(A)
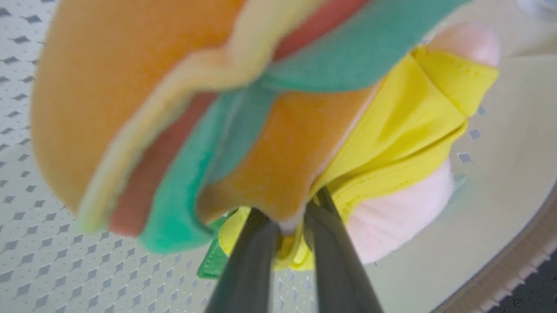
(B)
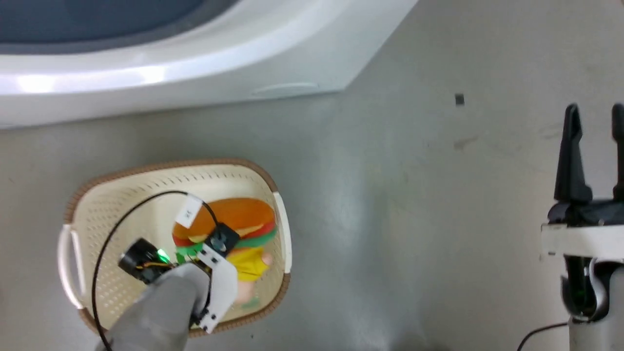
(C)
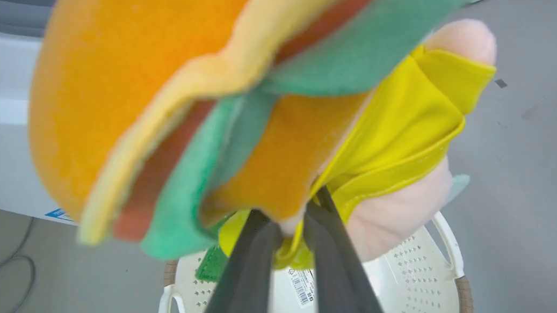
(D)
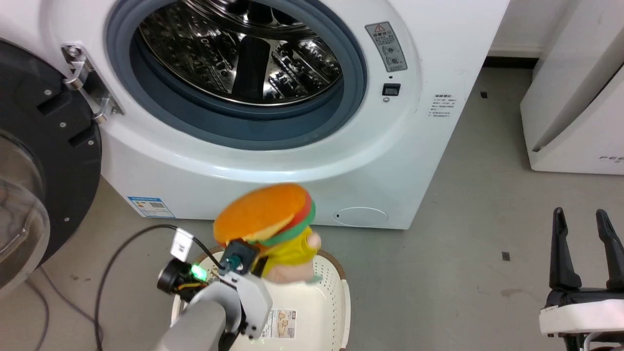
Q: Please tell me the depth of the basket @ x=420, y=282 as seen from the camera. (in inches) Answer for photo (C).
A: about 12.9 inches
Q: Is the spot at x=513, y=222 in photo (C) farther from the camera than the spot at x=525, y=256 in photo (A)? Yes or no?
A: yes
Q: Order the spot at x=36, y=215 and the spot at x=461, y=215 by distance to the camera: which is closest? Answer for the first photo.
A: the spot at x=461, y=215
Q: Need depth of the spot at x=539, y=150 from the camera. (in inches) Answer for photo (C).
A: about 16.7 inches
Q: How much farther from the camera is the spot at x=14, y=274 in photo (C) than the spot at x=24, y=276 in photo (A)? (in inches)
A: 13.6 inches
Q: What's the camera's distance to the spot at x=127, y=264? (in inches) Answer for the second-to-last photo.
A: about 18.8 inches
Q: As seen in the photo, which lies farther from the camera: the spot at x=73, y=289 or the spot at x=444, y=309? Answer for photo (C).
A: the spot at x=73, y=289
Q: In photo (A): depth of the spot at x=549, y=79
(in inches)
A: about 3.6 inches
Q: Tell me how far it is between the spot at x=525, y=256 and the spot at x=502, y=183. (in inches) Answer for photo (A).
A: about 1.3 inches
